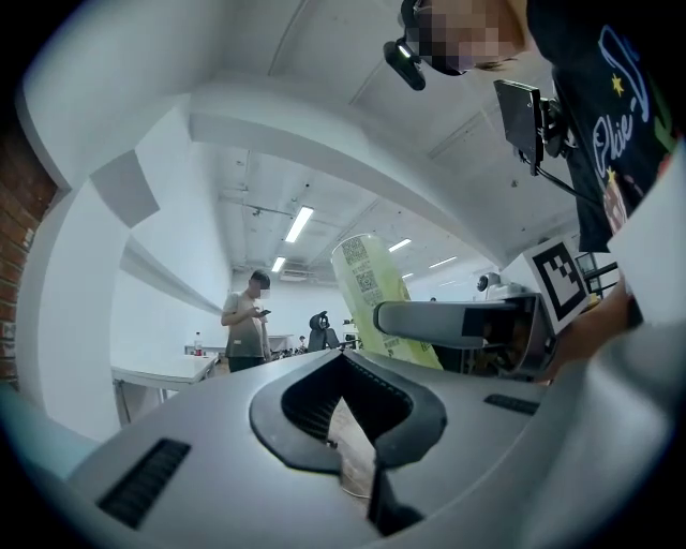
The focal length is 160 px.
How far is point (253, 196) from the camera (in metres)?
2.62

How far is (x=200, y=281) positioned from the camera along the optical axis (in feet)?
6.36

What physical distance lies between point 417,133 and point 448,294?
5.22 meters

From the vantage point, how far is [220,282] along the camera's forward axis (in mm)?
3328

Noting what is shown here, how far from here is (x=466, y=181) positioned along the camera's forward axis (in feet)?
8.10

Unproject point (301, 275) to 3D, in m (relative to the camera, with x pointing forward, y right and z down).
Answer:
(5.779, -1.494, 0.204)

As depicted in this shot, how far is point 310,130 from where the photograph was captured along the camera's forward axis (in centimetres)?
89.6

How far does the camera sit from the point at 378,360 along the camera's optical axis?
0.09m

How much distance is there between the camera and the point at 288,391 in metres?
0.06

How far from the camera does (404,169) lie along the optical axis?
1.46 meters

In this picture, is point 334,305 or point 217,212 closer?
point 217,212

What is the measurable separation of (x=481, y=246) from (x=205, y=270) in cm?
489.3

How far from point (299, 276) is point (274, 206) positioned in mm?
3142

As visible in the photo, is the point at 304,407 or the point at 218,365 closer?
the point at 304,407

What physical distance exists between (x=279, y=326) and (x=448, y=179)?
5.95m

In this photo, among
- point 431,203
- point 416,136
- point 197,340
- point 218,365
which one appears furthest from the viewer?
point 218,365

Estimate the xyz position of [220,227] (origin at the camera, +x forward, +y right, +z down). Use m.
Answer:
(2.766, -2.476, -0.843)
